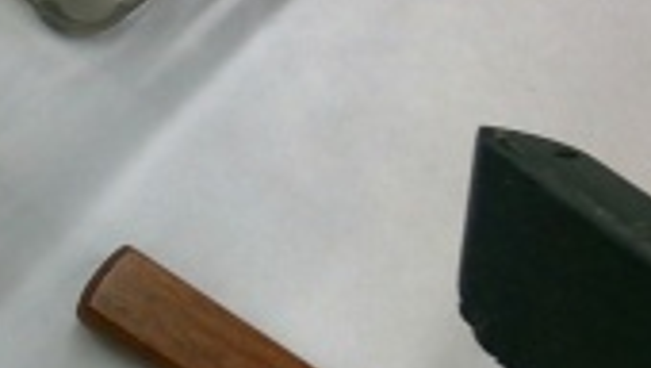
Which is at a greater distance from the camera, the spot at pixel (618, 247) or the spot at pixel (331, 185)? the spot at pixel (331, 185)
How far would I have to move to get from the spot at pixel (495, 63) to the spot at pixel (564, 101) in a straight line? 1.7 cm
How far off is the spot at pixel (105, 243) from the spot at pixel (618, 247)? 10.0 cm
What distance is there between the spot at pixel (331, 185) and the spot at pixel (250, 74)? 3.0 cm
